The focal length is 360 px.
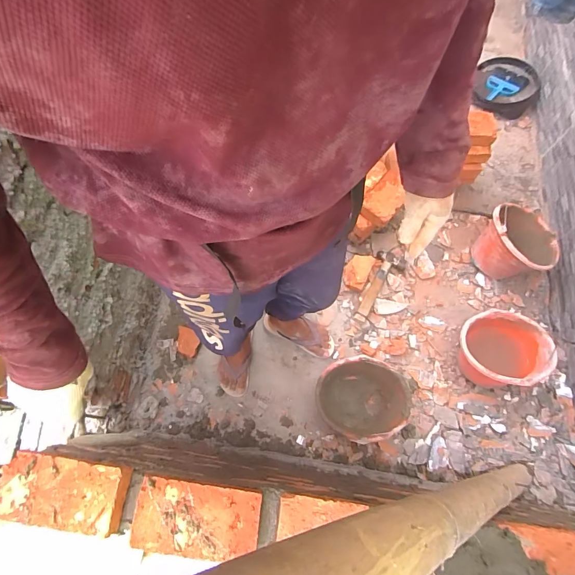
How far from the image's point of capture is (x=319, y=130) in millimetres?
251

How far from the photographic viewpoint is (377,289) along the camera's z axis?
1288mm

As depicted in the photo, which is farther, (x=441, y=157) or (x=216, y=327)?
(x=216, y=327)

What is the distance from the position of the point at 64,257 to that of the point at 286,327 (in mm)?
691

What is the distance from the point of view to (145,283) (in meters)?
1.05

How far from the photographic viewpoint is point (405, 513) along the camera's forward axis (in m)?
0.28

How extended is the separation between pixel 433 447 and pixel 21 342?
3.678 ft

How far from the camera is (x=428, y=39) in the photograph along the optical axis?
0.735 ft

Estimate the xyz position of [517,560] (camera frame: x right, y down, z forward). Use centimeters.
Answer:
(37.2, 44.6, 59.5)

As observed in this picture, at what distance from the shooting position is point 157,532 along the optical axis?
1.737ft

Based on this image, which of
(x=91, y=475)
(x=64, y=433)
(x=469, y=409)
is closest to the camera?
(x=91, y=475)

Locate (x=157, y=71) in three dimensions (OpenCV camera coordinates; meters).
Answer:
(-0.056, -0.092, 0.154)

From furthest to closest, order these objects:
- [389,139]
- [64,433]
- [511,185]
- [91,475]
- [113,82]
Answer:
[511,185]
[64,433]
[91,475]
[389,139]
[113,82]

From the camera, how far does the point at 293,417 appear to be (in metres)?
1.13

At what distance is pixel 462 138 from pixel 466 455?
1001 millimetres

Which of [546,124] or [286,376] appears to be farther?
[546,124]

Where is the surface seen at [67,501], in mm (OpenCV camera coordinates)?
(-348, 339, 539)

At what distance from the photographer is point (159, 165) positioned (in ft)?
0.86

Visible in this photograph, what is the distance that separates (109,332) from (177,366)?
0.35 meters

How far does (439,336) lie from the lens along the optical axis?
1266mm

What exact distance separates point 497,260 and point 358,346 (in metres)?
0.56

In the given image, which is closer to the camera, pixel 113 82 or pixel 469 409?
pixel 113 82

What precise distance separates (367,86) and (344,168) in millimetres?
70
